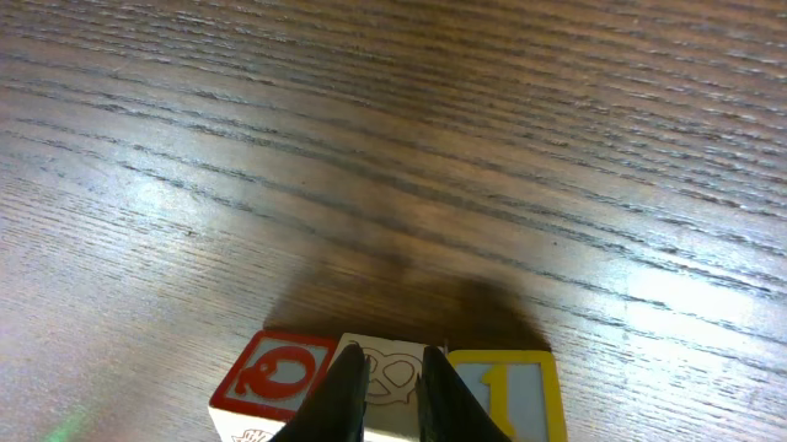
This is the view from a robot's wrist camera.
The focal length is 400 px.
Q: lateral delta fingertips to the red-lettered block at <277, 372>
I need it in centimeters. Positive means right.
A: -3.2
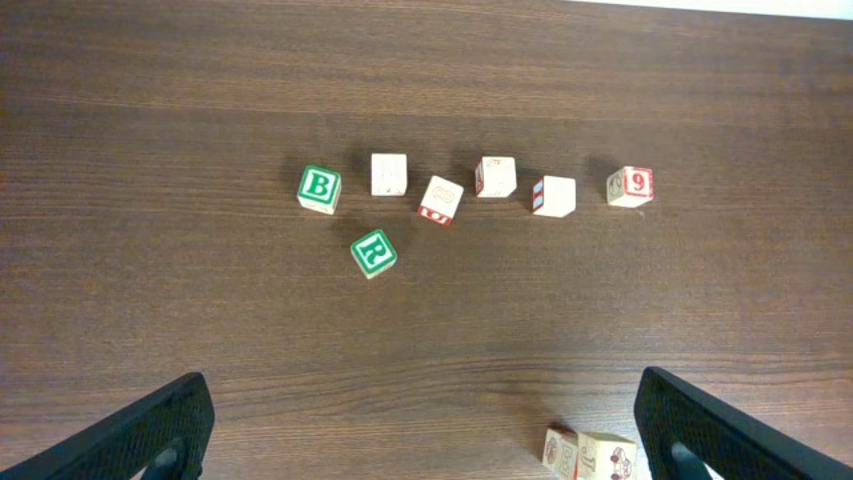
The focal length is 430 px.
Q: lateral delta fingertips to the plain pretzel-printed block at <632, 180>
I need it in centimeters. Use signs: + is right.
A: 19.6
